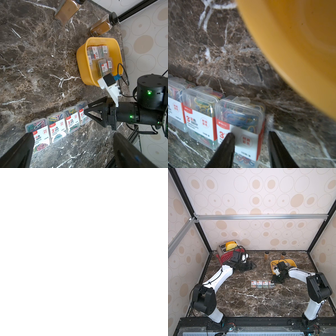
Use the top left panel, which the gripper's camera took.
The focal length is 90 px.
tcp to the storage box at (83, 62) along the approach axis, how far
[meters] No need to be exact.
approximately 0.26 m
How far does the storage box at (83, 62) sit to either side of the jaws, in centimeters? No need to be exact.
right 3 cm
